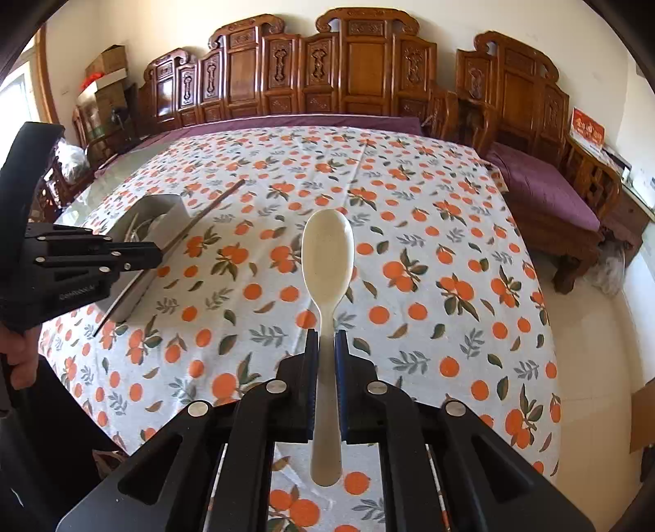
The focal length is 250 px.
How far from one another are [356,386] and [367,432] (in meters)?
0.019

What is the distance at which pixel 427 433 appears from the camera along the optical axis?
0.208 ft

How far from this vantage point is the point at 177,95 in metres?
1.186

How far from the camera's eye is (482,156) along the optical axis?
0.621 metres

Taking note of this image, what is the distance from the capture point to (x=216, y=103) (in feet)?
3.922

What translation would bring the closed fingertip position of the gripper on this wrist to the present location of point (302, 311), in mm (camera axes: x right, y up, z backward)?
(-25, 1, -125)

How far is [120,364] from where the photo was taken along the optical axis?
0.209m

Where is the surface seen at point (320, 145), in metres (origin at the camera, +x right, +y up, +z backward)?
(-0.012, 0.300, -0.527)

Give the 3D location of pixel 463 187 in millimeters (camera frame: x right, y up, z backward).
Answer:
(260, 168, -406)

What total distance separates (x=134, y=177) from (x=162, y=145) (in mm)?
282

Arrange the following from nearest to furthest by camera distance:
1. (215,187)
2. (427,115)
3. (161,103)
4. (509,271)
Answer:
(509,271) → (215,187) → (427,115) → (161,103)

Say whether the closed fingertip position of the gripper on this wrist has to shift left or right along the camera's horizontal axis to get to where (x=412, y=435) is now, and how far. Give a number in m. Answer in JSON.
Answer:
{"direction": "right", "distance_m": 0.022}

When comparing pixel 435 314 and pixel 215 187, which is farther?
pixel 215 187

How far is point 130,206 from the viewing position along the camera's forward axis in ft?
1.442

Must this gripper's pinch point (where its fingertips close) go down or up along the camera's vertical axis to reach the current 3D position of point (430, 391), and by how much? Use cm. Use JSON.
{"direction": "down", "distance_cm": 6.6}

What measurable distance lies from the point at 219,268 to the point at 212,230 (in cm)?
8.5

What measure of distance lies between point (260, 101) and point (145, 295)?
1.349 m

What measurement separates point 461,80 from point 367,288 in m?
1.279

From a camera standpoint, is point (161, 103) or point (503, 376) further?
point (161, 103)

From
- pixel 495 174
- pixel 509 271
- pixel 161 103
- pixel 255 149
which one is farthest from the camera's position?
pixel 161 103

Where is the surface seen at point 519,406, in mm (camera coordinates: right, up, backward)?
(190, -128, -167)

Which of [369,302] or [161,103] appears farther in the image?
[161,103]

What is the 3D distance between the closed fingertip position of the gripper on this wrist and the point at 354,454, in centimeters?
11.4

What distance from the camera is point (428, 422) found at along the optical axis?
6.6cm

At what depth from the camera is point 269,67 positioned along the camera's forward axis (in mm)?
1010

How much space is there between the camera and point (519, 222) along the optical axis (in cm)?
66.4

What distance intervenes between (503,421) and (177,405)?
1.012 ft
